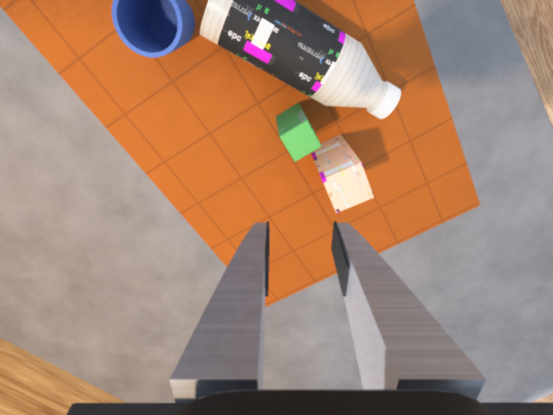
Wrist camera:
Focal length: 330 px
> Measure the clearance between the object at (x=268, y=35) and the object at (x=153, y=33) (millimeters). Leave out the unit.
9
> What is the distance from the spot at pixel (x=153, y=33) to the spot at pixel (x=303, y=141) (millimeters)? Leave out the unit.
163
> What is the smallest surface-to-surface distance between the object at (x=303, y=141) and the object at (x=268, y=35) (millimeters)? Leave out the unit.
13
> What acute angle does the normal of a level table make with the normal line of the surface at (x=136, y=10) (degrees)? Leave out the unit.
88
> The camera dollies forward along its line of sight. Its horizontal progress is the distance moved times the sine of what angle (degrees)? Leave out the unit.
29
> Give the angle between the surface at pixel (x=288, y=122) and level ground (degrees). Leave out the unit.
90
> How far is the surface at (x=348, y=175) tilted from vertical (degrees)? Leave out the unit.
89
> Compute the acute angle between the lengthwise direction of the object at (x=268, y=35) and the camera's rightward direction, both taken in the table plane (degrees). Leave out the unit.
28
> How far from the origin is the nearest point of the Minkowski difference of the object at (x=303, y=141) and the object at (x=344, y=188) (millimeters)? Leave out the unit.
21
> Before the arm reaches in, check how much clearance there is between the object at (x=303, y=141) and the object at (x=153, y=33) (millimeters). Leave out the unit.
100
